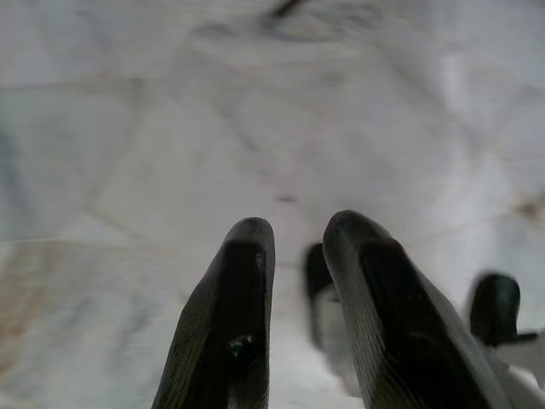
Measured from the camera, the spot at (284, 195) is 26.4 inches away.
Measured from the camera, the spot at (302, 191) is 26.4 inches away.
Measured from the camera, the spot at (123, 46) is 29.5 inches away.
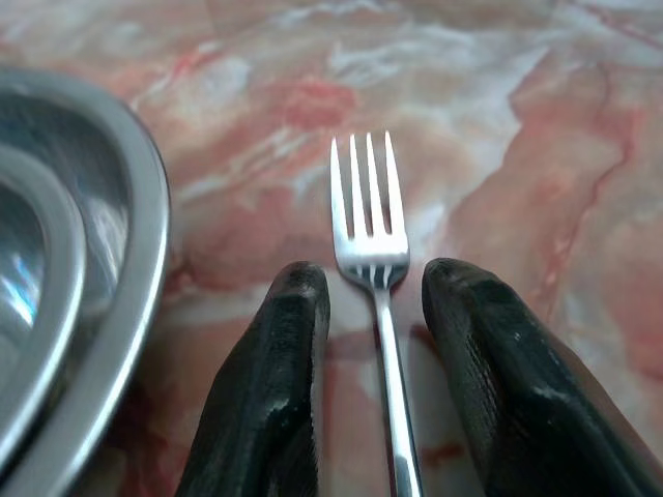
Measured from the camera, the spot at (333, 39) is 8.9 inches away.
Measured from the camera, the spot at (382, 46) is 8.6 inches away.
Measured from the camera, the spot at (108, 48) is 9.2 inches away.
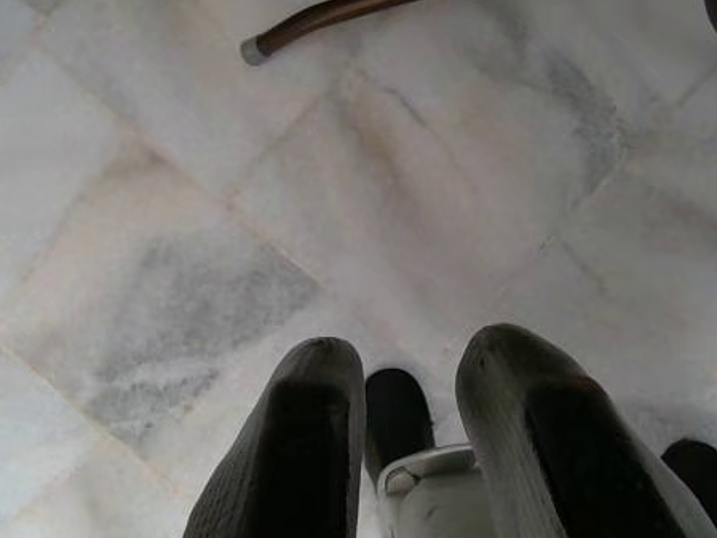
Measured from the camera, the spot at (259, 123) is 27.2 inches away.
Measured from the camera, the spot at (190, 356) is 25.8 inches away.
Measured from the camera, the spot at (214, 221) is 26.6 inches away.
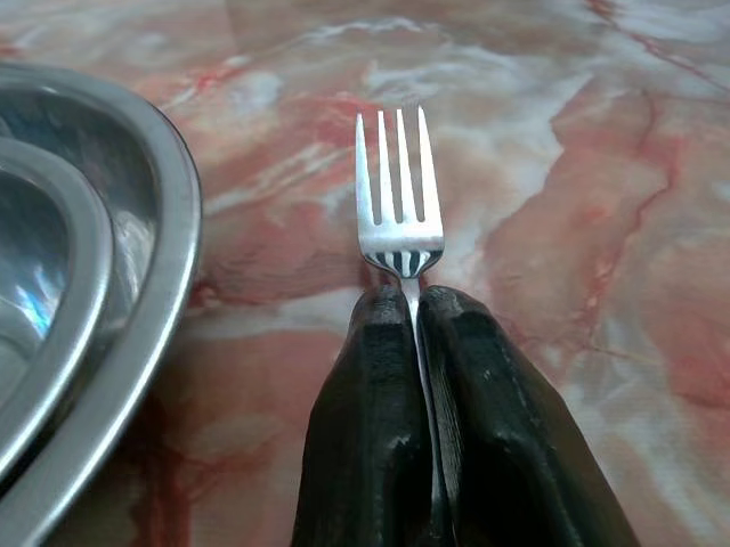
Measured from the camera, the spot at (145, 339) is 2.9 inches away.
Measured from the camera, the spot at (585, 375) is 4.5 inches away.
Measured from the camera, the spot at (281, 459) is 4.0 inches away.
